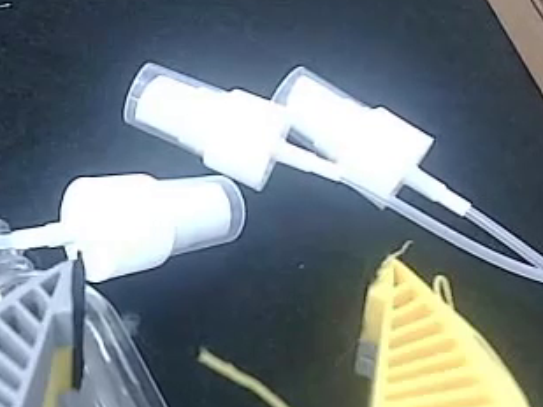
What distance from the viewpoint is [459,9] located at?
279mm

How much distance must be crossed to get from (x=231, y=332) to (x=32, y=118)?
79mm

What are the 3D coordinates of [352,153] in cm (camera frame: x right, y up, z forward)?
(2.0, 1.3, 20.2)

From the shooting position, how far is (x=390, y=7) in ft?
0.895

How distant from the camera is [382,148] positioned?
0.202 m

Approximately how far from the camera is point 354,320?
20.3 centimetres

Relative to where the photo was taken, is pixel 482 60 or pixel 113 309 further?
pixel 482 60

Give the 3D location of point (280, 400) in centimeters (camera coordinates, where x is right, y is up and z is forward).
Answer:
(0.2, -4.6, 19.0)

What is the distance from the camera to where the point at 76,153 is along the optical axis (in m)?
0.208

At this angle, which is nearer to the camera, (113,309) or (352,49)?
(113,309)

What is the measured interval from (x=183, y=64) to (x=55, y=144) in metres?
0.049

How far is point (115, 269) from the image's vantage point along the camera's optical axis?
0.170 m

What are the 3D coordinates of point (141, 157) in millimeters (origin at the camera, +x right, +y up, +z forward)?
(-35, 12, 212)

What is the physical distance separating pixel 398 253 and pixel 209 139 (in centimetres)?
5.9

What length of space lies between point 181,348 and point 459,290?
74 mm

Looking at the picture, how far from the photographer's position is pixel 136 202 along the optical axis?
17.3 centimetres

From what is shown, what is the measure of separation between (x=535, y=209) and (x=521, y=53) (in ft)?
0.189

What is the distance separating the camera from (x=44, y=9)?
0.234 meters

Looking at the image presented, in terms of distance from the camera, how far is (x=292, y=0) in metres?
0.265

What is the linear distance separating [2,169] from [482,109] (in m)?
0.146
